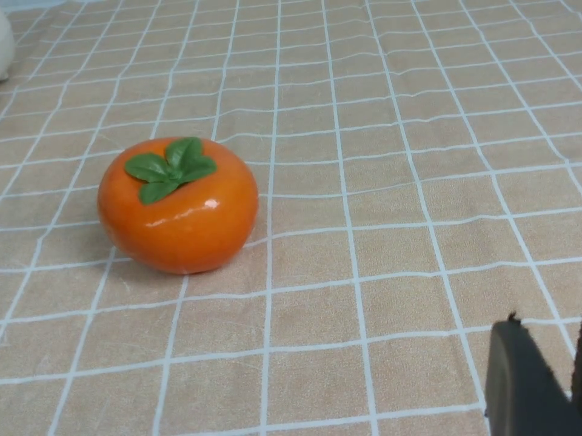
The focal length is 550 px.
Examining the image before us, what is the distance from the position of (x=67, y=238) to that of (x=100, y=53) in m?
0.293

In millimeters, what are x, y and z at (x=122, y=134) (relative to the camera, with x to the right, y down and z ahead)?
(-133, -66, 451)

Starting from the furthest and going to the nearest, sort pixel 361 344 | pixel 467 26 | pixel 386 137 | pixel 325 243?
pixel 467 26 → pixel 386 137 → pixel 325 243 → pixel 361 344

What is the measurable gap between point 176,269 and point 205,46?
13.03 inches

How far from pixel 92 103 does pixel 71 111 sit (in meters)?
0.018

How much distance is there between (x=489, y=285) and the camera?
0.276 metres

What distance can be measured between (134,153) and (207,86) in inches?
7.87

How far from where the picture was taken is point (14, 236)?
370 mm

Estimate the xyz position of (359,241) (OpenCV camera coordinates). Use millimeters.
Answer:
(39, 14, 316)

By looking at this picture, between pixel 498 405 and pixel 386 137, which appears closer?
pixel 498 405

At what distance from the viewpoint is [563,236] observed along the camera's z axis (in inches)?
11.56

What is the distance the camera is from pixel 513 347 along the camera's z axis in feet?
0.306

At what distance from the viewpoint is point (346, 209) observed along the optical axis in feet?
1.116

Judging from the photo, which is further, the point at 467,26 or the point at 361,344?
the point at 467,26

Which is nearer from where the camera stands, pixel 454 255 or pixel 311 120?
pixel 454 255

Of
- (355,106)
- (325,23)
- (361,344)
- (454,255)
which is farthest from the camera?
(325,23)

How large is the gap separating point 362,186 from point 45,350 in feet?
0.664

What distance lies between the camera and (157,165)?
305mm

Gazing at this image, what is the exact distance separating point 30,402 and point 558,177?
0.315m

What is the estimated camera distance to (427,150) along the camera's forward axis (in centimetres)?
37.4

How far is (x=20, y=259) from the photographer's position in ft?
1.148

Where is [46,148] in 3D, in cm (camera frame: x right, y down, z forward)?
(-19.0, -5.4, 45.0)

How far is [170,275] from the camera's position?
319mm
